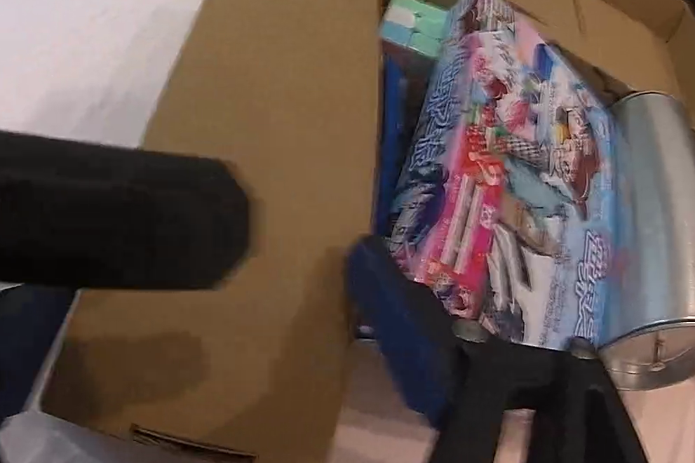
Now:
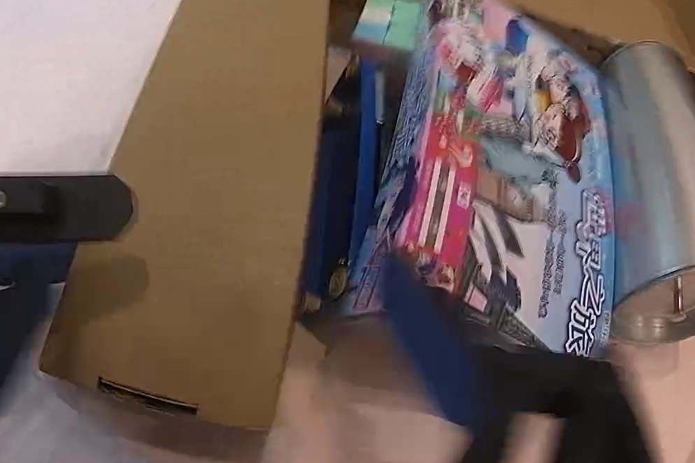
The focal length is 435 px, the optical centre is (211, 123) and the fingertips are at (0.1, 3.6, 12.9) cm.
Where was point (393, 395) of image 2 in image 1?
[393, 422]
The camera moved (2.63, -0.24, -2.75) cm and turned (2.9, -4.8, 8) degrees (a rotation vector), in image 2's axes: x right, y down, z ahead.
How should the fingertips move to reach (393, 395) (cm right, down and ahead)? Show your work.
Same point in image 1: (393, 422)
Lens distortion: too large to triangulate
Estimated depth: about 17.3 cm
Right of the camera: about 9.2 cm
Down from the camera: about 13.7 cm
From the fingertips = (right, down, depth) - fingertips = (9.2, 13.7, 17.3) - (0.1, 3.6, 12.9) = (9.1, 10.1, 4.4) cm
If I closed now, would that point be between the fingertips? no
